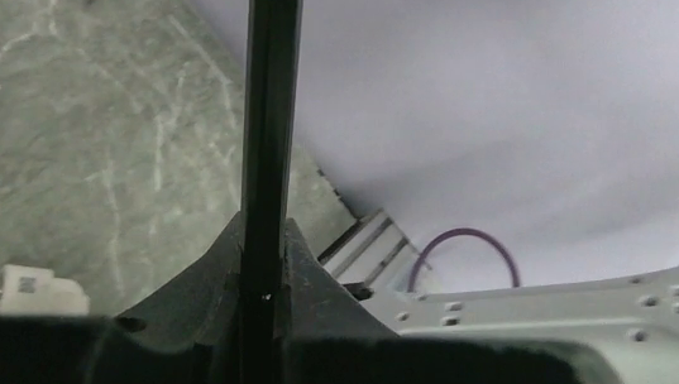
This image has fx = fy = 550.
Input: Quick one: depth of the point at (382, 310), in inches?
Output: Close to 12.7 in.
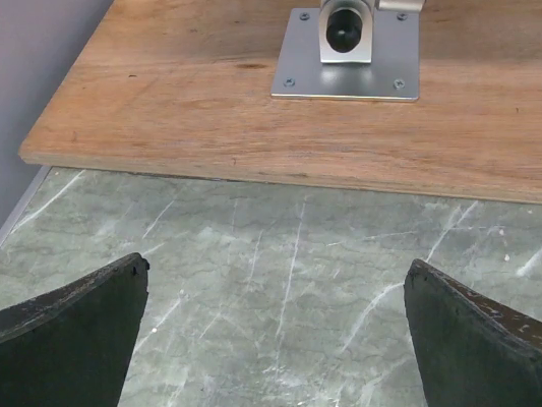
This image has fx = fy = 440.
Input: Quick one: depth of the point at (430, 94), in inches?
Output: Close to 11.3 in.
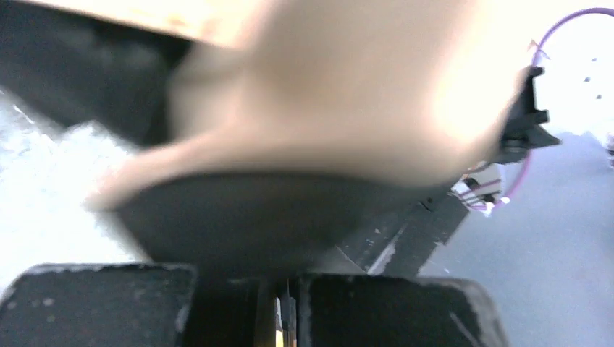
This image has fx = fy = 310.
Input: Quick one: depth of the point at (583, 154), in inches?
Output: Close to 20.8 in.
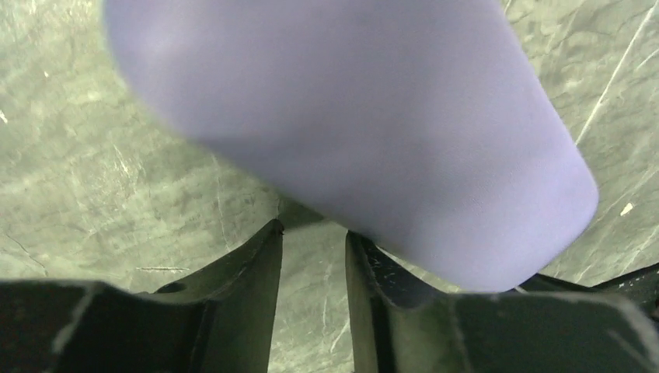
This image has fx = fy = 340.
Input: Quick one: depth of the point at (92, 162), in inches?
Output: Close to 4.7 in.
